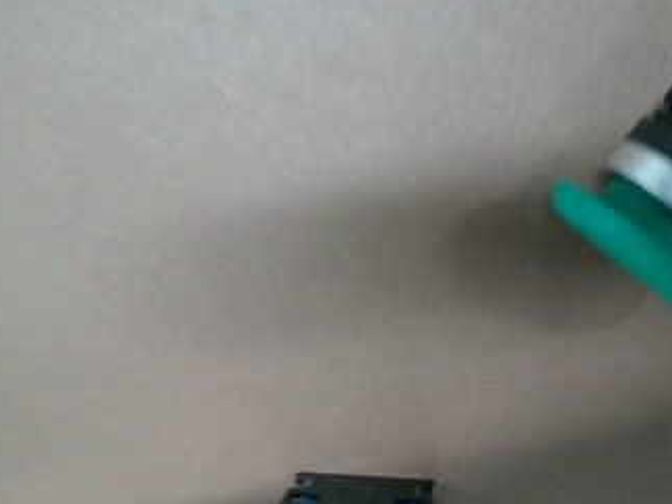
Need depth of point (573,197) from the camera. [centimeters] Approximately 14.2 centimeters.
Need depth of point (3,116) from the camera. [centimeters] Approximately 17.9 centimeters.
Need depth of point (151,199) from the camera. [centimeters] Approximately 17.7 centimeters.
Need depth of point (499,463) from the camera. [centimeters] Approximately 17.6 centimeters.
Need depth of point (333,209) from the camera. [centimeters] Approximately 17.2 centimeters.
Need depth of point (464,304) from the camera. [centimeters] Approximately 17.1 centimeters.
